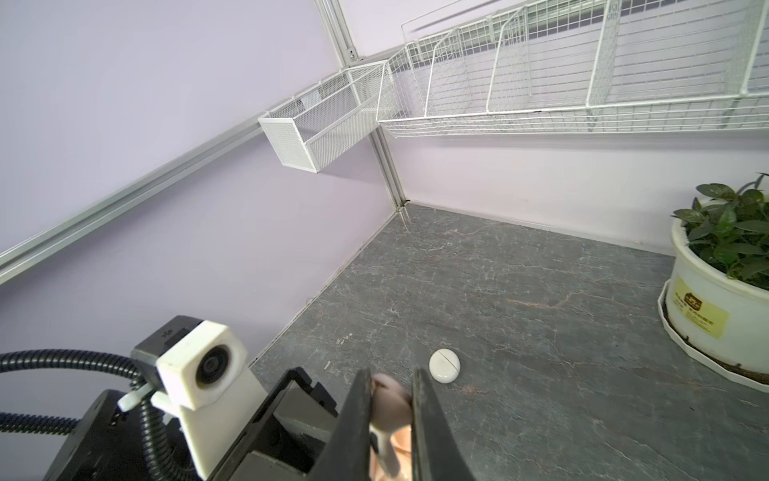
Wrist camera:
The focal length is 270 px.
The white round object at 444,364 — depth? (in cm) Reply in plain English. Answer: Along the camera's viewing axis, the white round object at 444,364 is 43.4 cm out.
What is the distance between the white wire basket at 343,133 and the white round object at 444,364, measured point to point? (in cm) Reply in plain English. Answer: The Euclidean distance from the white wire basket at 343,133 to the white round object at 444,364 measures 43.8 cm.
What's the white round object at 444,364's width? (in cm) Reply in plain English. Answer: The true width of the white round object at 444,364 is 4.9 cm.
